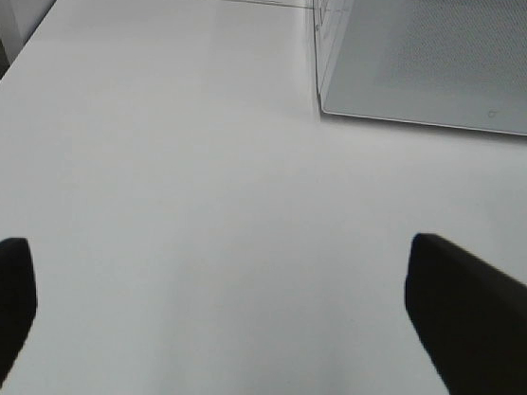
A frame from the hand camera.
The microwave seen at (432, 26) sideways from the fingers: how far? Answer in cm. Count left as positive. -16.8
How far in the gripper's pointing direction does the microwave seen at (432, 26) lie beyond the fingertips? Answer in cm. 27.2
